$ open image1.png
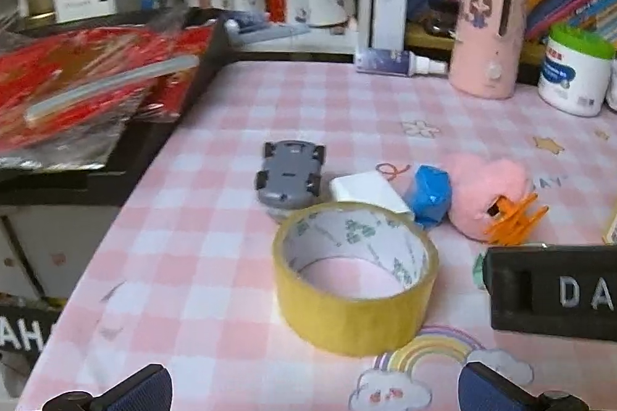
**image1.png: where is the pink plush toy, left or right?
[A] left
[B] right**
[B] right

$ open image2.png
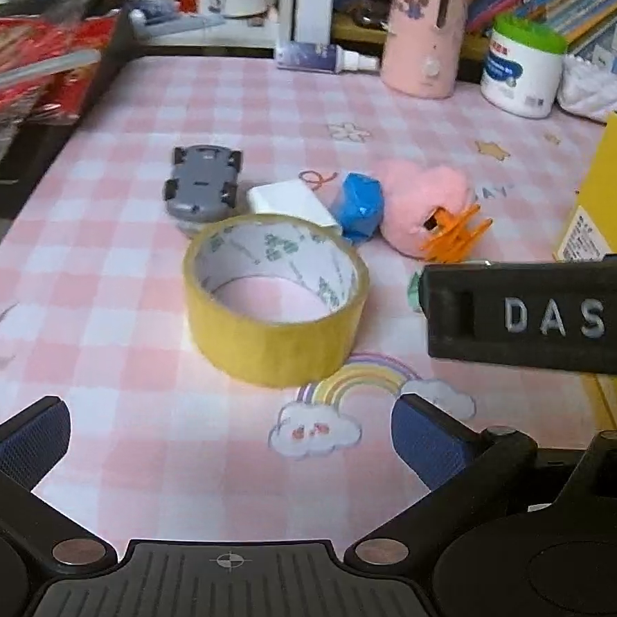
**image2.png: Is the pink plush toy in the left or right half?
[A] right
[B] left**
[A] right

